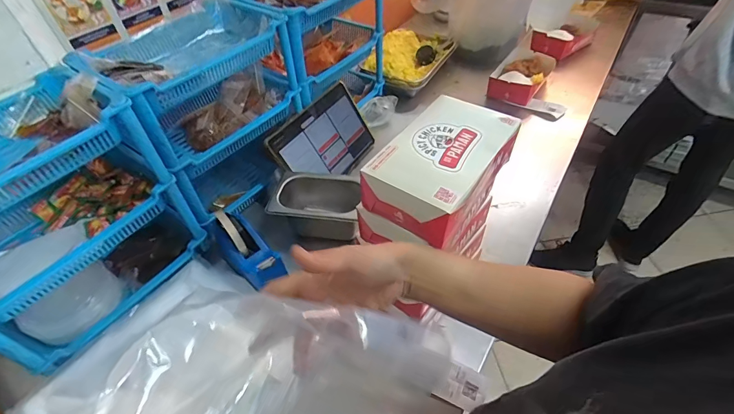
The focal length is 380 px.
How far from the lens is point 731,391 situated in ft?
0.563

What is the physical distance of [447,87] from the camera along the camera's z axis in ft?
3.382

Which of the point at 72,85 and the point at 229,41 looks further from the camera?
the point at 229,41

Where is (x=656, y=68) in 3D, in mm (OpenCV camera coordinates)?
(1625, -775, 2126)

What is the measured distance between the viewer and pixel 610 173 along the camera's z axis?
4.040ft

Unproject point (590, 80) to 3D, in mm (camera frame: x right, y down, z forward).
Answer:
(603, -340, 1019)

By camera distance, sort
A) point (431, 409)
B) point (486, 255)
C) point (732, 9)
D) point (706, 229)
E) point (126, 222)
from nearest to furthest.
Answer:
point (431, 409) → point (126, 222) → point (486, 255) → point (732, 9) → point (706, 229)

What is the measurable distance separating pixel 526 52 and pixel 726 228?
1.284 m

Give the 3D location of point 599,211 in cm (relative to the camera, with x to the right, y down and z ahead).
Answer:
(83.3, 1.7, 135.3)

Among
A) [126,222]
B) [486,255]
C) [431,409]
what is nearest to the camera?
[431,409]

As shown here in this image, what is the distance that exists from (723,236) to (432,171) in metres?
1.817

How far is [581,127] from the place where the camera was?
2.985 feet

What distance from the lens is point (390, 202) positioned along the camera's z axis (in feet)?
1.326

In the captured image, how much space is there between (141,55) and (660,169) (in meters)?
1.879

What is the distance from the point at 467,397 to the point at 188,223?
516mm

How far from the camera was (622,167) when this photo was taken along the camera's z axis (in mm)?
1204

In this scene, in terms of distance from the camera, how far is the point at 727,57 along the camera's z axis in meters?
0.901

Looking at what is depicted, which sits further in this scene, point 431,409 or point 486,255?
point 486,255

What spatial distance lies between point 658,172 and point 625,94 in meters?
0.414

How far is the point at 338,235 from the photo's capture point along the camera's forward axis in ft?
2.338

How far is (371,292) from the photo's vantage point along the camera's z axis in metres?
0.342

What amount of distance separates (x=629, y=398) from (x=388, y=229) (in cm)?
27.5

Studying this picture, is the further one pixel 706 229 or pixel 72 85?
pixel 706 229
